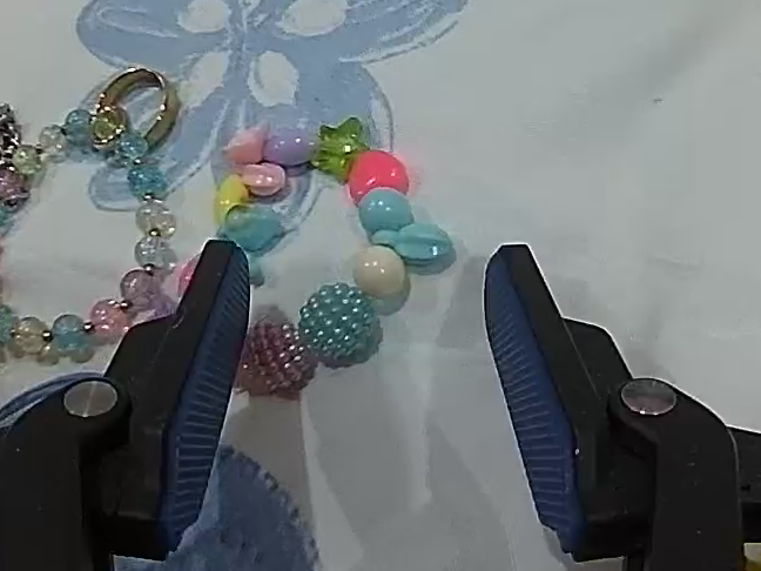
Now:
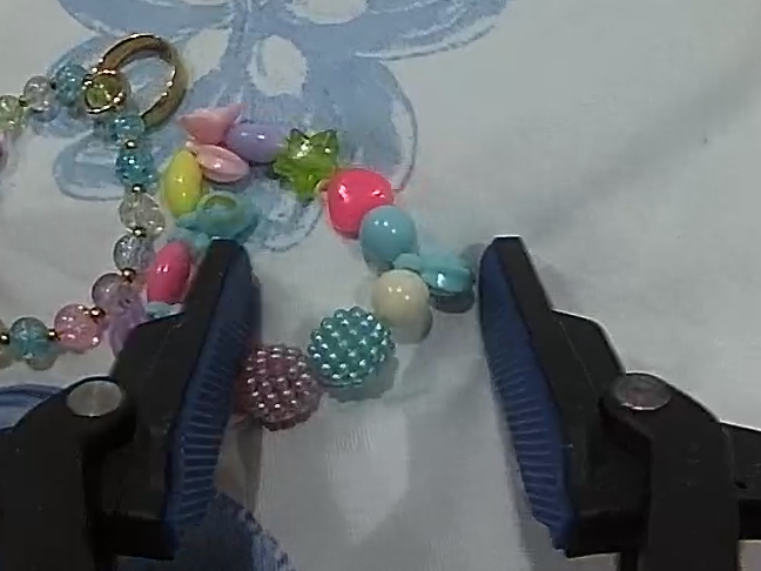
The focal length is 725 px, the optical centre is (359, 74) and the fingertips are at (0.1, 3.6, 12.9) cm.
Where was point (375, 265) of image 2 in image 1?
[361, 245]
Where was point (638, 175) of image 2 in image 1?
[599, 139]
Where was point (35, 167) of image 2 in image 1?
[70, 190]
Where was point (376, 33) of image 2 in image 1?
[355, 40]
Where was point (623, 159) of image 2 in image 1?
[582, 126]
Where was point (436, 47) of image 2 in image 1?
[407, 46]
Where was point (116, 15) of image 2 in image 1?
[133, 51]
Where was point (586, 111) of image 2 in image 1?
[545, 86]
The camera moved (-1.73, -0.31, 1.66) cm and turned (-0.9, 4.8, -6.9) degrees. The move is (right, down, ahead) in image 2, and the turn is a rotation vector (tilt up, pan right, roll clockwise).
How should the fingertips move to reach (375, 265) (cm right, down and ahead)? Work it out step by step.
In image 1: (361, 245)
Lens distortion: small
Without the rotation = (361, 245) rotated by (0.9, -4.8, 6.9) degrees = (280, 229)
Shift in x = 280 − 375 = -95 px
Pixels from centre = 280 − 359 = -79 px
Depth = (focal length × move right − pixels from centre × move ahead) / shift = (725 × (-1.73) − (-79) × 1.66) / (-95) = (-1254.25 − (-131.14)) / (-95) = -1123.11 / (-95) = 11.8 cm
Right of the camera = (x − centre x) × depth / focal length = (375 − 359) × 11.8 / 725 = 0.3 cm
Down from the camera = (y − centre y) × depth / focal length = (265 − 74) × 11.8 / 725 = 3.1 cm
Offset = (right, down, depth) − fingertips = (0.3, 3.1, 11.8) − (0.1, 3.6, 12.9) = (0.2, -0.5, -1.1) cm
Between the fingers? yes
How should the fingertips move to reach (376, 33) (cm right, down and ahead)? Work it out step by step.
In image 1: (355, 40)
Lens distortion: small
Without the rotation = (355, 40) rotated by (0.9, -4.8, 6.9) degrees = (299, 25)
Shift in x = 299 − 376 = -77 px
Pixels from centre = 299 − 359 = -60 px
Depth = (focal length × move right − pixels from centre × move ahead) / shift = (725 × (-1.73) − (-60) × 1.66) / (-77) = (-1254.25 − (-99.6)) / (-77) = -1154.65 / (-77) = 15.0 cm
Right of the camera = (x − centre x) × depth / focal length = (376 − 359) × 15.0 / 725 = 0.4 cm
Down from the camera = (y − centre y) × depth / focal length = (33 − 74) × 15.0 / 725 = -0.8 cm
Offset = (right, down, depth) − fingertips = (0.4, -0.8, 15.0) − (0.1, 3.6, 12.9) = (0.3, -4.4, 2.1) cm
Between the fingers? no
